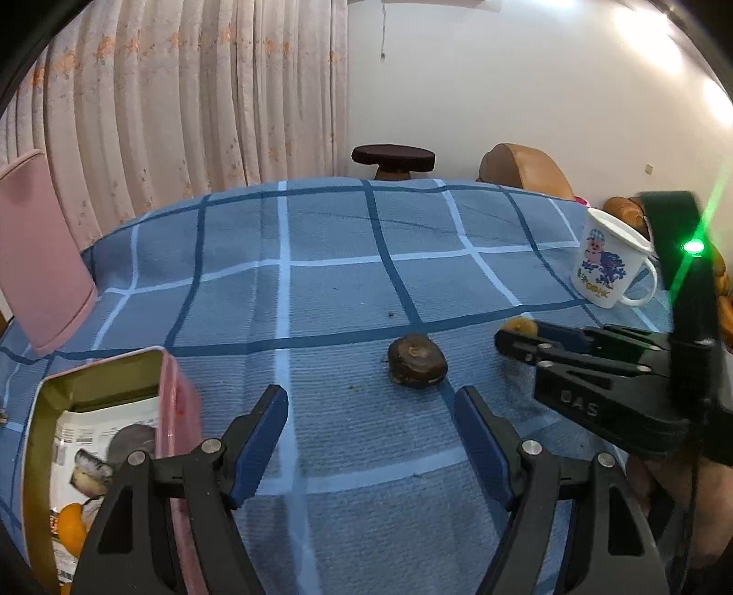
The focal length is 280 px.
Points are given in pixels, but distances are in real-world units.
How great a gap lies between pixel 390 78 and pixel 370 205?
2326 millimetres

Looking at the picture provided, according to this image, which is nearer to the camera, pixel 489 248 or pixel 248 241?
pixel 248 241

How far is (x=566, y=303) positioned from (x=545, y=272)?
57 millimetres

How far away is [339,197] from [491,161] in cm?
161.3

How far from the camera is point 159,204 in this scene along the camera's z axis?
0.830 m

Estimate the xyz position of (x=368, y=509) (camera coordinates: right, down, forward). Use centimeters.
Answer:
(0.0, 9.9, 11.9)

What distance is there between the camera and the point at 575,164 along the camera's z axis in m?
1.655

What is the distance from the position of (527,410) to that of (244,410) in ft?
0.613

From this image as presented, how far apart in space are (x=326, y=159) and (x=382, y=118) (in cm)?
64.6

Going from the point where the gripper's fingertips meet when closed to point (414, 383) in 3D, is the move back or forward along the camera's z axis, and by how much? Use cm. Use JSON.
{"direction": "forward", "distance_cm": 3.5}

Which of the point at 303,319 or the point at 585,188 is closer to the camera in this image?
the point at 303,319

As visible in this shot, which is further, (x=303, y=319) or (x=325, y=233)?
(x=325, y=233)

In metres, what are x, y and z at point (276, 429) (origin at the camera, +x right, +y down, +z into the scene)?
(-0.035, 0.044, 0.097)

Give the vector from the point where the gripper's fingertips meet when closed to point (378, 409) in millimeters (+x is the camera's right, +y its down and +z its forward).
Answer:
(6, 23, 35)

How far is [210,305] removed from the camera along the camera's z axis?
232 mm

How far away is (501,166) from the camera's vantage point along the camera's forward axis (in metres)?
1.257

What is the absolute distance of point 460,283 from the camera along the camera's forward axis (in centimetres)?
26.3

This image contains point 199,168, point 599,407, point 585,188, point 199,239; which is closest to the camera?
point 599,407

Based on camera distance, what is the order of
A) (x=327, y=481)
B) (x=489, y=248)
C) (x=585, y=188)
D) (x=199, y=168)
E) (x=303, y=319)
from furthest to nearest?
(x=585, y=188)
(x=199, y=168)
(x=489, y=248)
(x=303, y=319)
(x=327, y=481)

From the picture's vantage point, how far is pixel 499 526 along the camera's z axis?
108 millimetres

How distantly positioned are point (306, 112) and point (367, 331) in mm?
2007

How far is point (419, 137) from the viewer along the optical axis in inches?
80.18

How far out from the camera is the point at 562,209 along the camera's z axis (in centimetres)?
36.2

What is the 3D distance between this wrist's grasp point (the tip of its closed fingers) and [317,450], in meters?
0.051

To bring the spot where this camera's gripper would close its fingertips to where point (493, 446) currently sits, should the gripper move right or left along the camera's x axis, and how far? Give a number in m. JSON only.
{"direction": "right", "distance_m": 0.036}

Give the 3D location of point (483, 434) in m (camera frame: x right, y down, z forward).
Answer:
(0.035, 0.037, 0.077)

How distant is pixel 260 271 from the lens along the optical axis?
260 millimetres
